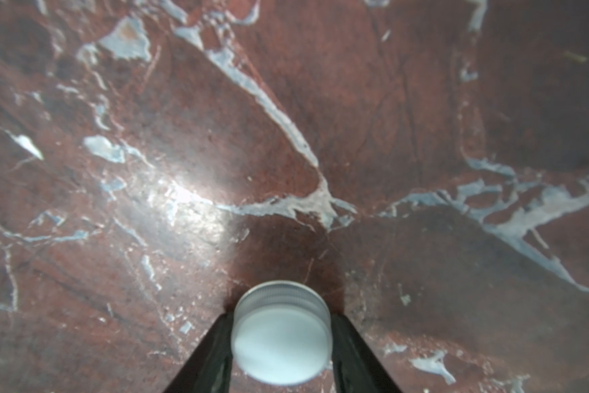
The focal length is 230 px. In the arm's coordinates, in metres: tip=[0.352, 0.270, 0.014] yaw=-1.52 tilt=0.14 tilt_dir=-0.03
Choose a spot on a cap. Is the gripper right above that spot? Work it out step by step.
Cap: at (281, 343)
Spot straight below the gripper: (281, 327)
Error right in the picture ≈ 0.000 m
Error up in the picture ≈ 0.005 m (measured parallel to the ground, though from here the point appears below the landing spot)
Picture right, in the arm's axes = (cos(yaw), sin(yaw)) = (cos(-1.52), sin(-1.52)) = (0.051, -0.999)
Picture up, in the arm's axes = (-sin(yaw), cos(yaw)) = (0.999, 0.051)
Move = error right * picture right + error up * picture up = 0.000 * (0.051, -0.999) + 0.005 * (0.999, 0.051) = (0.005, 0.000) m
New position = tip + move = (0.352, 0.270) + (0.005, 0.000) = (0.357, 0.270) m
Distance to move = sqrt(0.005^2 + 0.000^2) = 0.005 m
Lined up (within 0.02 m)? 0.005 < 0.02, so yes
